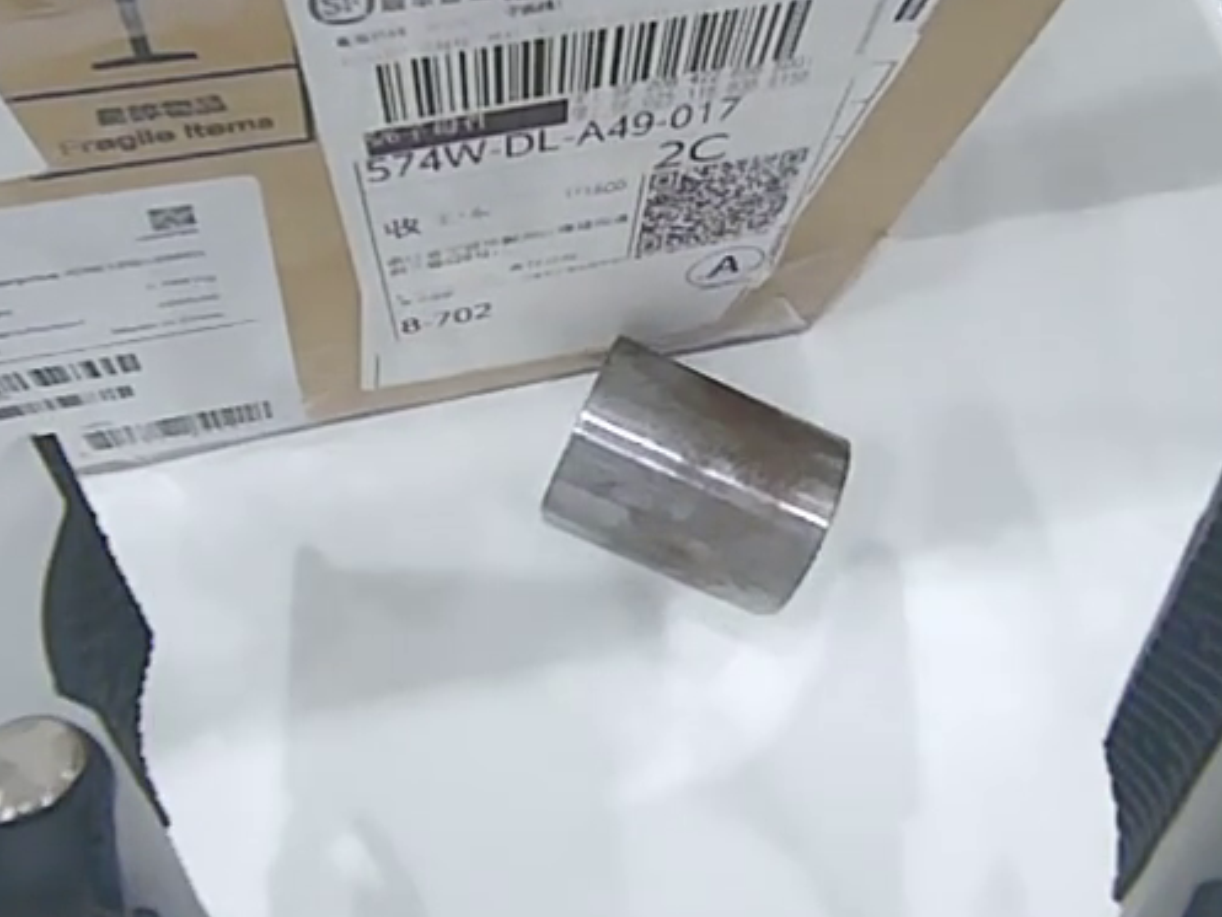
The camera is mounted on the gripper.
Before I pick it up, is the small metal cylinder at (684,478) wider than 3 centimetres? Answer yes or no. Yes
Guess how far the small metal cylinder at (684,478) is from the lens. 20.9 centimetres
